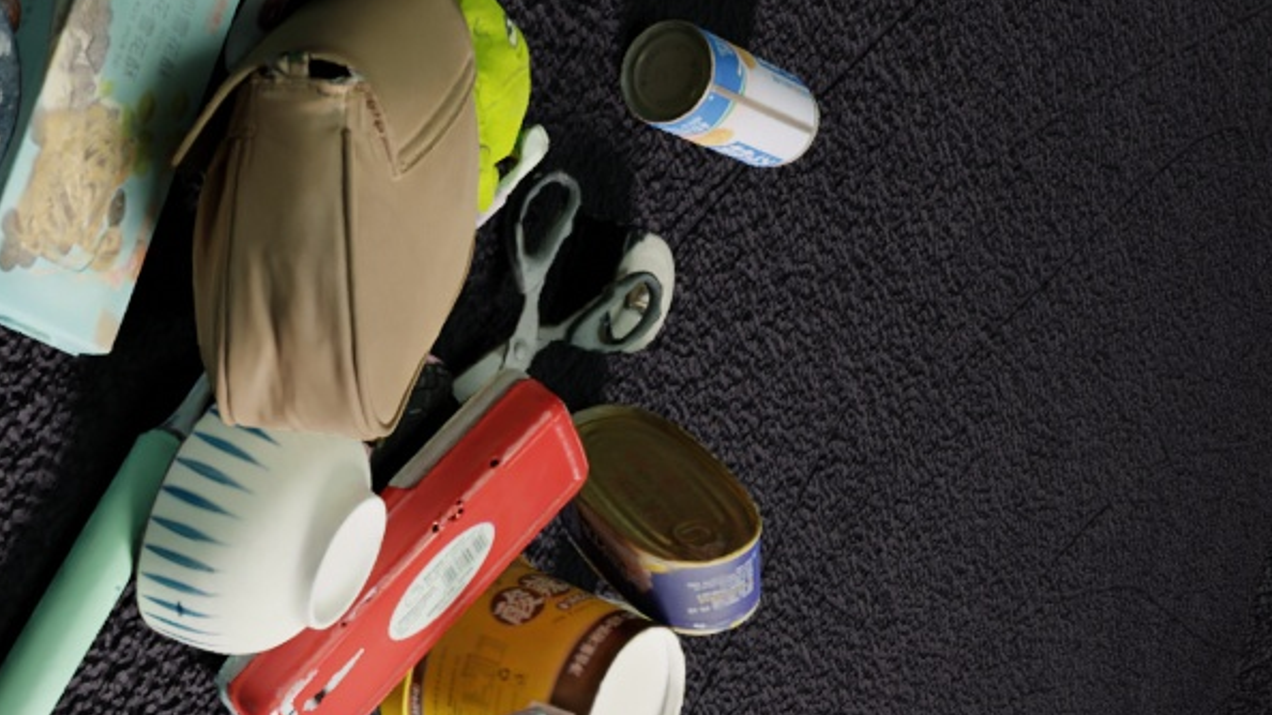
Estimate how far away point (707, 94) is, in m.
1.01
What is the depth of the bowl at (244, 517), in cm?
79.4
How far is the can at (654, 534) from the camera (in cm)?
100.1
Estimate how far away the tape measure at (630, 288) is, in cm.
101.8
